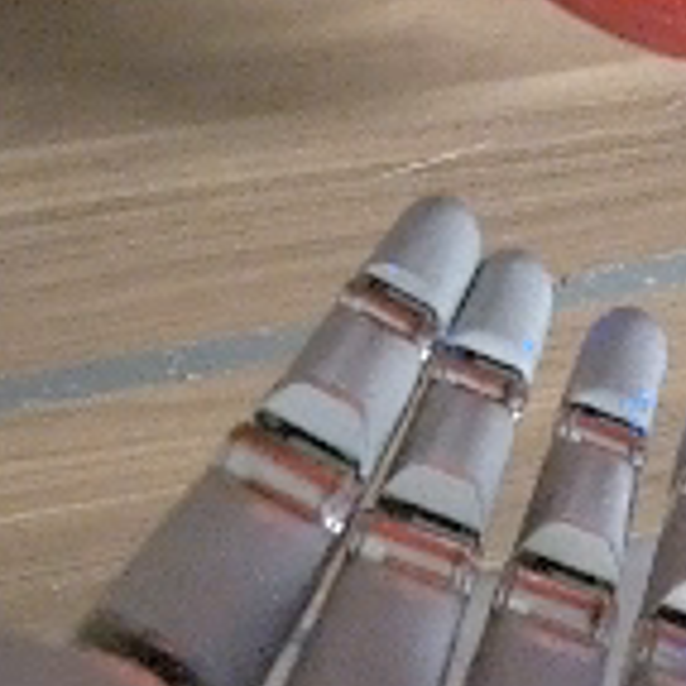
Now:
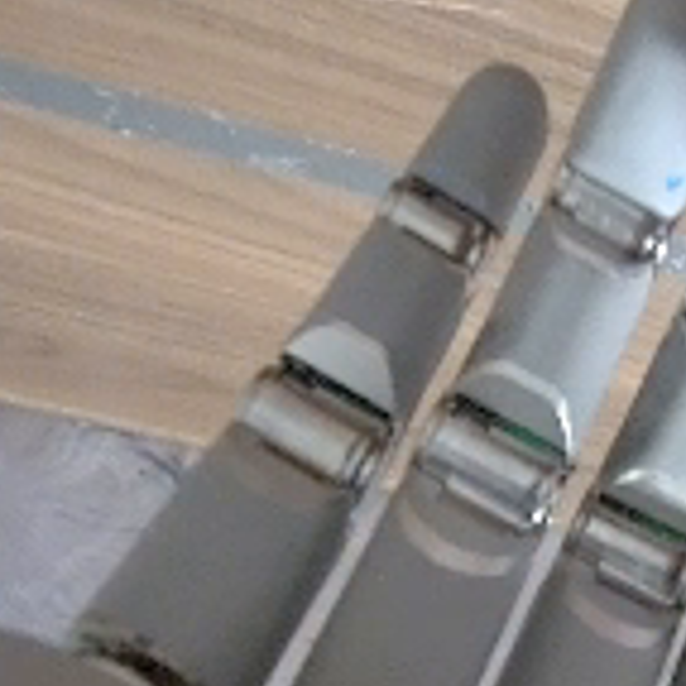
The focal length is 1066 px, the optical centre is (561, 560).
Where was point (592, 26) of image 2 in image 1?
[571, 119]
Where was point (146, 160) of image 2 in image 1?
[211, 392]
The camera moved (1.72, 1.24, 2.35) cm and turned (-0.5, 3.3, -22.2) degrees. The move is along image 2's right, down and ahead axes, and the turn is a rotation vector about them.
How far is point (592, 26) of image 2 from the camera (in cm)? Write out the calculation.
In image 1: (571, 119)
Lens distortion: small, but non-square pixels can throw off triangulation
Estimated depth: about 23.0 cm
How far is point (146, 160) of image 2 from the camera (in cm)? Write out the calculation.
In image 1: (211, 392)
Lens distortion: small, but non-square pixels can throw off triangulation
Estimated depth: about 30.1 cm
